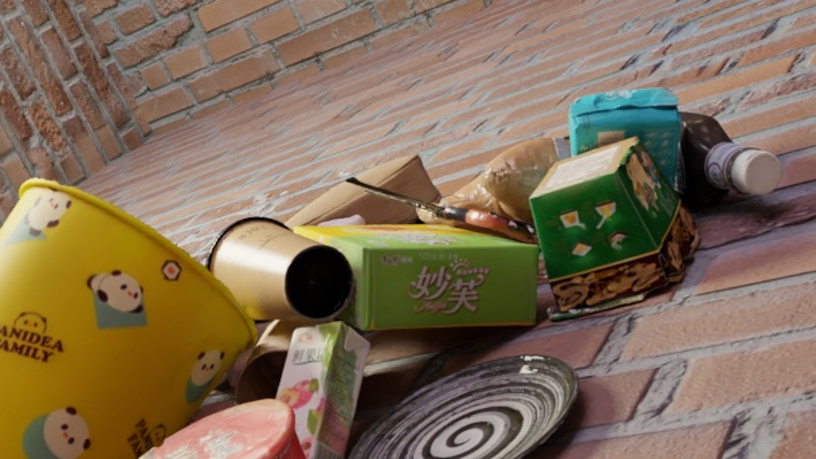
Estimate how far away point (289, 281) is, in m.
1.17
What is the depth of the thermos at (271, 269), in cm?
100.9
